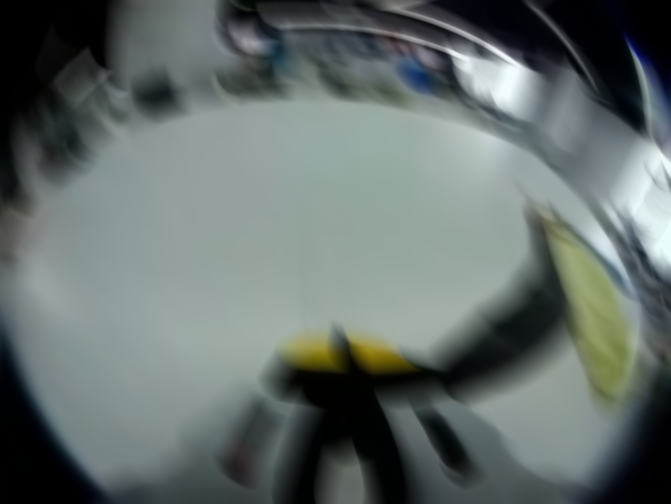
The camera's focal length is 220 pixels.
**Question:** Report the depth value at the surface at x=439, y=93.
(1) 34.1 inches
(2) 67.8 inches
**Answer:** 2

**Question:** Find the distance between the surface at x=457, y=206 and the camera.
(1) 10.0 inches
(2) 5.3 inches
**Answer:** 1

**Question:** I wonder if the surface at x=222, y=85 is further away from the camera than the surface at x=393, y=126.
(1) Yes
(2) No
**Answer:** 1

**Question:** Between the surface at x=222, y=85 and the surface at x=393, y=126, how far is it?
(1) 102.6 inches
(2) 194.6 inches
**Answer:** 1

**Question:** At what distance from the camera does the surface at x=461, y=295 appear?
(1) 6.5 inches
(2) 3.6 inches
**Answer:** 1

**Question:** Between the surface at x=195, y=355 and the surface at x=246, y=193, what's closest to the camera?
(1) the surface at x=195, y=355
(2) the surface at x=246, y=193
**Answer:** 1

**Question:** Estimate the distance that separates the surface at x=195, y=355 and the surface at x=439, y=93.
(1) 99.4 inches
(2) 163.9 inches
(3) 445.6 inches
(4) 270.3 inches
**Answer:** 1

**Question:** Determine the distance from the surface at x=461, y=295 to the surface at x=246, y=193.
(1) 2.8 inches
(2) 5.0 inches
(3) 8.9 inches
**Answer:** 3

